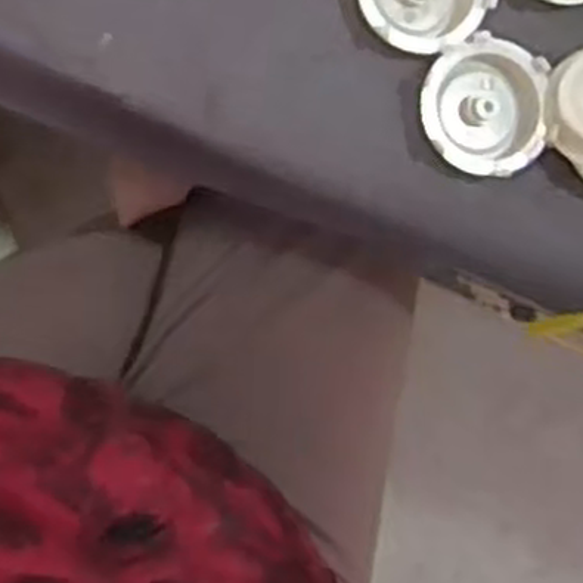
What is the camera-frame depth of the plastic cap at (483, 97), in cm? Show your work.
Edge pixels: (484, 32), (484, 179)
Actual size parallel to the image plane ≈ 6.5 cm
Apparent size = 179 − 32 = 147 px
Focal length ≈ 1080 px
Distance = focal length × actual size ÷ apparent size = 1080 × 6.5 ÷ 147 = 47.8 cm
